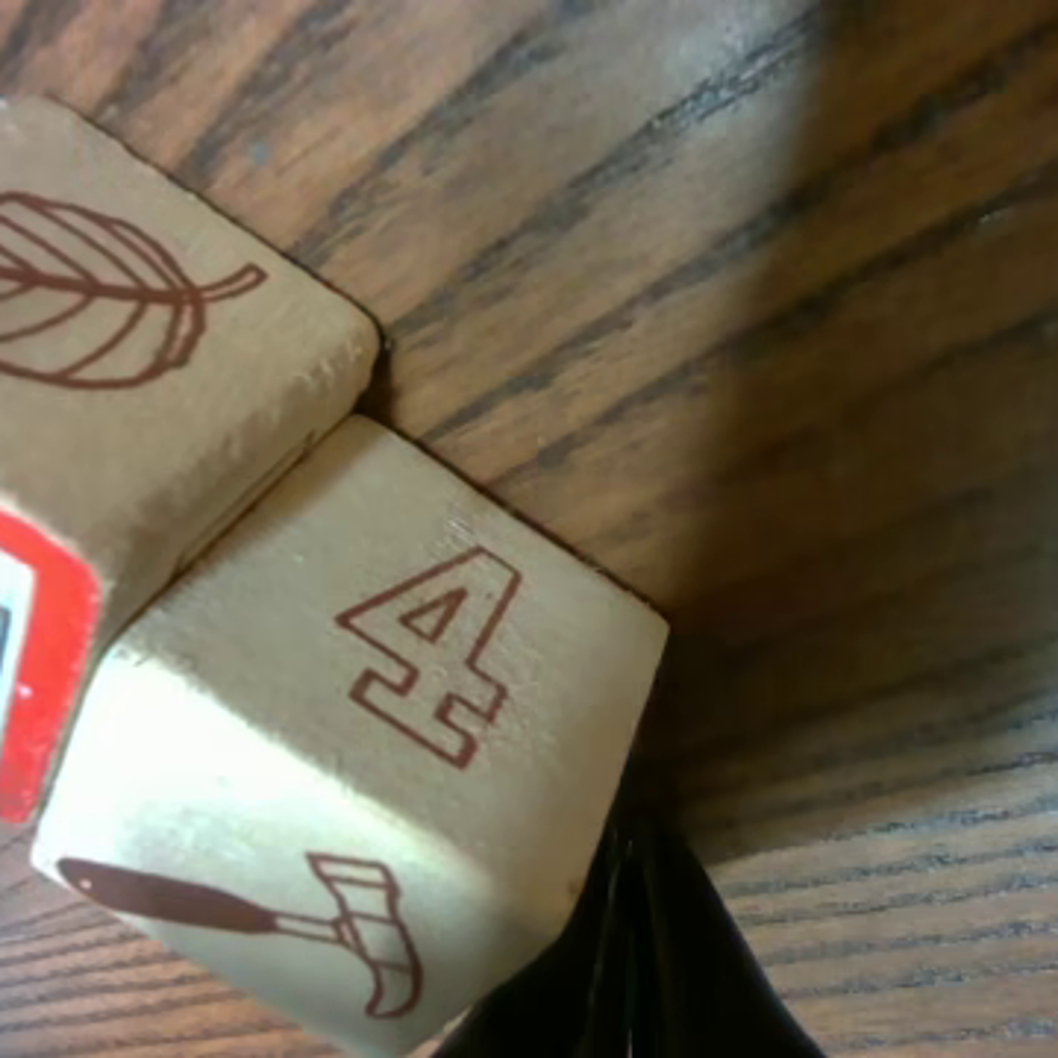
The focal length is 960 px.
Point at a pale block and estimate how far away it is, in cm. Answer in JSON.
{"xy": [368, 695], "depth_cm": 5.9}
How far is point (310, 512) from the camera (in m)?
0.07
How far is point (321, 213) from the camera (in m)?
0.07
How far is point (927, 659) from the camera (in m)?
0.08
